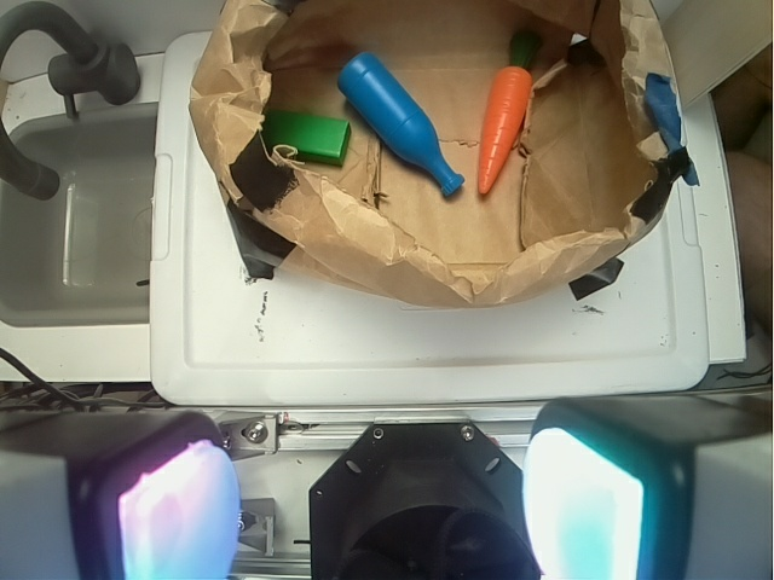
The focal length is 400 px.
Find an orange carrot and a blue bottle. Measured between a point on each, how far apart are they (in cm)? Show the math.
Orange carrot: pixel (509, 93), depth ~ 27.6 cm
Blue bottle: pixel (369, 87), depth ~ 26.2 cm
Gap in the image plane ~ 10.0 cm
Depth gap = 27.6 - 26.2 = 1.4 cm
Distance = sqrt(gap in the image plane**2 + depth gap**2) = sqrt(10.0**2 + 1.4**2) = 10.1 cm
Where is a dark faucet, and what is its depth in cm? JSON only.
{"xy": [100, 67], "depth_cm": 29.3}
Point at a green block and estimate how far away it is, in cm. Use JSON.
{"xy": [321, 138], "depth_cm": 28.3}
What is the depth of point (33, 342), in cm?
31.9
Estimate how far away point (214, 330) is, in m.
0.295
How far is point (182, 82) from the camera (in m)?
0.313
